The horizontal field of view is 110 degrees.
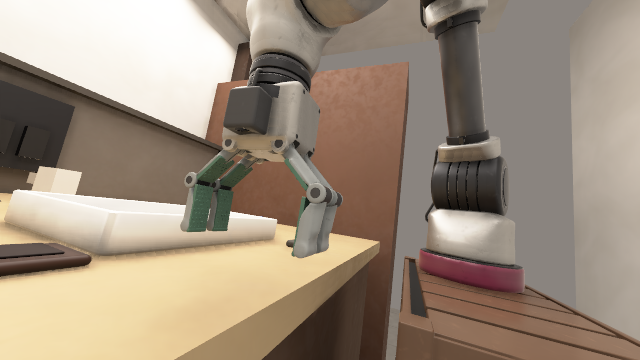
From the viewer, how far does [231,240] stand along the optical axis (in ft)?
1.645

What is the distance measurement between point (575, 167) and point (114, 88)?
117.86 inches

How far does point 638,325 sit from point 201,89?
295.1 cm

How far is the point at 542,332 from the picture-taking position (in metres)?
0.234

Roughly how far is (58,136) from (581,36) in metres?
3.138

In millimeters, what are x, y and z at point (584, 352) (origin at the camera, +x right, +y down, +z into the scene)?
(237, 154, 201)

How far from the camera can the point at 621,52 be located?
125.6 cm

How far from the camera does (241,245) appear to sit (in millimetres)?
508

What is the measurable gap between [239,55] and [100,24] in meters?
1.063

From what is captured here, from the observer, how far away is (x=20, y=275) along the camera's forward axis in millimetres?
209

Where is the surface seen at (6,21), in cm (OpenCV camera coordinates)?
(-134.0, -67.7, 96.1)

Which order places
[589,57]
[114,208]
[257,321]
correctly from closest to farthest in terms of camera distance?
[257,321], [114,208], [589,57]

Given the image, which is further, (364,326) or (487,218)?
(364,326)

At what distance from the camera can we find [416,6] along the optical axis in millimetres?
1700

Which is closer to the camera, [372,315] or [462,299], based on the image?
[462,299]

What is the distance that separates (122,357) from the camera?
12.7 centimetres

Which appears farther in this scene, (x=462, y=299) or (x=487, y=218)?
(x=487, y=218)

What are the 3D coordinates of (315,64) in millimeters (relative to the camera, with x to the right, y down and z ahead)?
(-5, -121, 235)

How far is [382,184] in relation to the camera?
4.320 ft

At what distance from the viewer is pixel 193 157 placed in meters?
1.629

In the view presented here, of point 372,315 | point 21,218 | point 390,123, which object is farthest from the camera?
point 390,123

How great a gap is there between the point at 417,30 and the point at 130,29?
208.1 cm

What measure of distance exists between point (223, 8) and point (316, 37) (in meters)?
2.362
